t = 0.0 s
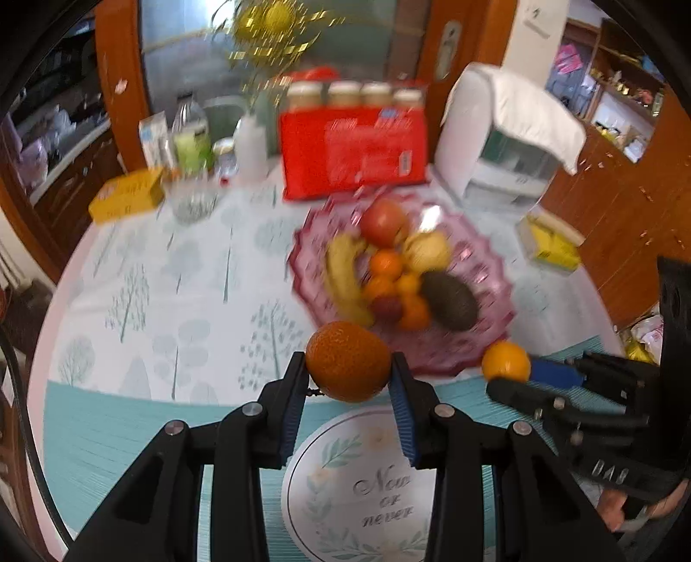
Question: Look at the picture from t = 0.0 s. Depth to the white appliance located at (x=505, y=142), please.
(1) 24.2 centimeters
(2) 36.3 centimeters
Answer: 2

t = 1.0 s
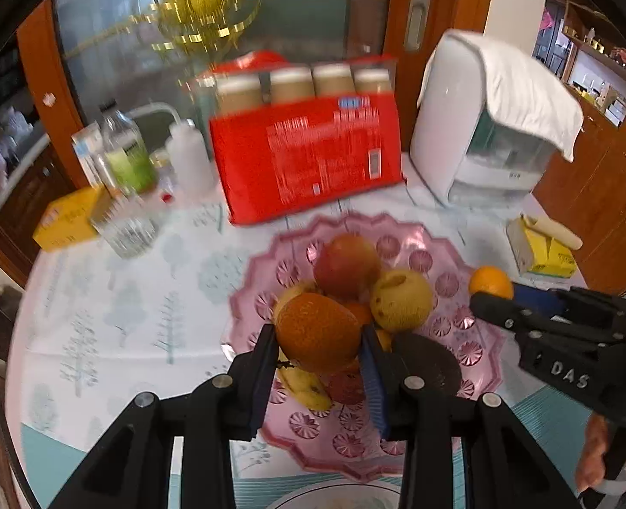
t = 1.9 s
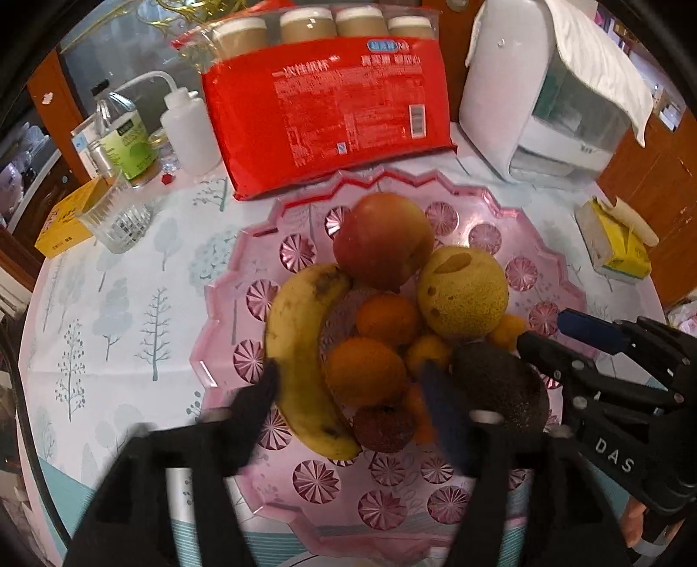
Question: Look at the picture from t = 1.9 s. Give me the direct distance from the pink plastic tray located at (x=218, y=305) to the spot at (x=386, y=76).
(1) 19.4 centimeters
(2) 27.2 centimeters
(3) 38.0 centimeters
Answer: 2

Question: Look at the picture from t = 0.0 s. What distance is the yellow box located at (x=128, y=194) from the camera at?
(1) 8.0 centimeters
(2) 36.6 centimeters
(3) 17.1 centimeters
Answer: 2

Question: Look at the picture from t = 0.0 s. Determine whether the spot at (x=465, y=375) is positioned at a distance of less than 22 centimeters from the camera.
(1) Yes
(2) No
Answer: 2

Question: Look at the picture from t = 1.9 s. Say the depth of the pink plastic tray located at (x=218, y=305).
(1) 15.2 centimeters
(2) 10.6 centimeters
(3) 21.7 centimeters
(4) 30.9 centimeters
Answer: 1

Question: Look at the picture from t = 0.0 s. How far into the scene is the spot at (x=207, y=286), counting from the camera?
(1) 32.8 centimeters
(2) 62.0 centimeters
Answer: 1

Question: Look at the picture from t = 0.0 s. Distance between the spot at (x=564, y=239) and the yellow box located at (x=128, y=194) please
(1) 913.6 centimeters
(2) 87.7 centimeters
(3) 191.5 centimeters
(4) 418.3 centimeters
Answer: 2

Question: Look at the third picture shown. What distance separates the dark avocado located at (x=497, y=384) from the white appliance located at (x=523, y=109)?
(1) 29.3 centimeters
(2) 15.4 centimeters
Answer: 1

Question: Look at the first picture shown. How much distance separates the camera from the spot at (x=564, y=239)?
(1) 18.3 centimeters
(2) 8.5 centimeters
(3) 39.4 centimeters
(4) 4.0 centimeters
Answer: 3

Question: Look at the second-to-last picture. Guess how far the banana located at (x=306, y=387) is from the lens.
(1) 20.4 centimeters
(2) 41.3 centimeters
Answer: 1

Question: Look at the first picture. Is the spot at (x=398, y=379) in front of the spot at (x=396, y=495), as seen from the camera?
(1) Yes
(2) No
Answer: 1

